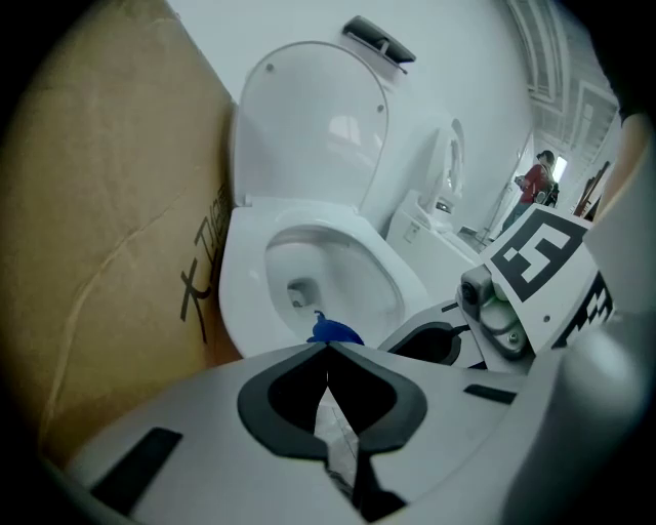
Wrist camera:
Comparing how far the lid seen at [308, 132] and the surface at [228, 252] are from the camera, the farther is the lid seen at [308, 132].
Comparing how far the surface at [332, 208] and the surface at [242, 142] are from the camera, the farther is the surface at [332, 208].
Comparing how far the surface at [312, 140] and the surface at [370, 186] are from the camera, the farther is the surface at [370, 186].
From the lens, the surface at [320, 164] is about 0.346 meters away.
